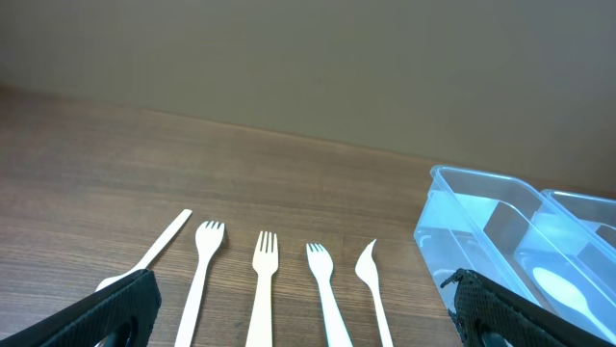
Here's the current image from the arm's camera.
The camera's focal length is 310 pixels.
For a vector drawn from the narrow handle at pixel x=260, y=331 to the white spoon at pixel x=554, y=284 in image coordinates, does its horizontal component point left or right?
right

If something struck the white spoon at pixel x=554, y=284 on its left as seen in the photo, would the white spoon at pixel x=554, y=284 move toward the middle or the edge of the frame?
the edge

